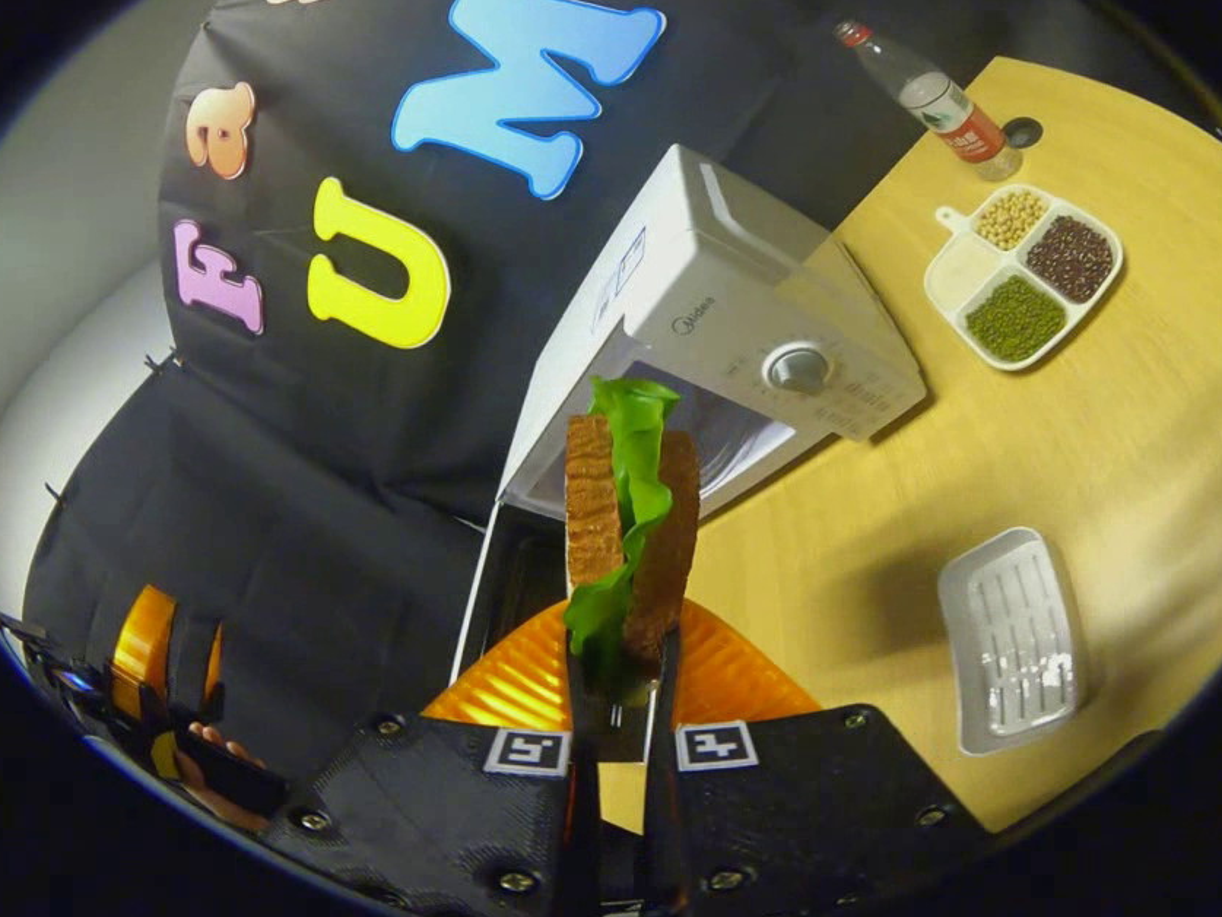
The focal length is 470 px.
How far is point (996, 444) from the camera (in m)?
0.25
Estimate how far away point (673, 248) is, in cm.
26.7
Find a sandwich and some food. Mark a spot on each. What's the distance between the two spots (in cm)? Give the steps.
Sandwich: pixel (613, 624), depth ≈ 10.8 cm
Food: pixel (1002, 332), depth ≈ 26.1 cm
Difference in the image plane ≈ 32.3 cm
Depth difference = 26.1 - 10.8 = 15.3 cm
Total distance = √(difference in the image plane² + depth difference²) = √(32.3² + 15.3²) = 35.7 cm
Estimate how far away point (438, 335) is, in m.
0.75
